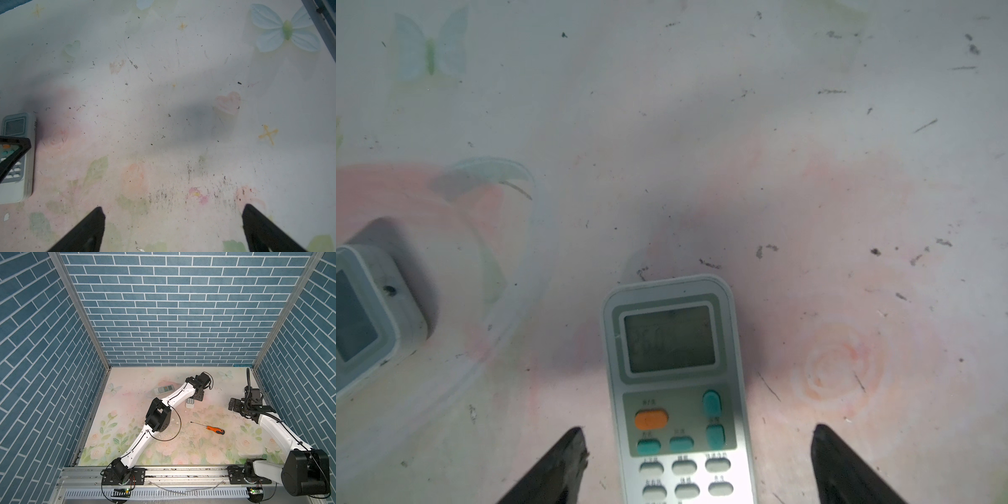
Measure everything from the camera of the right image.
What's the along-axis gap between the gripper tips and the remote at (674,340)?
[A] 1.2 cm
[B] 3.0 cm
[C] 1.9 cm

B

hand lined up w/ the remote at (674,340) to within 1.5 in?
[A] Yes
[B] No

A

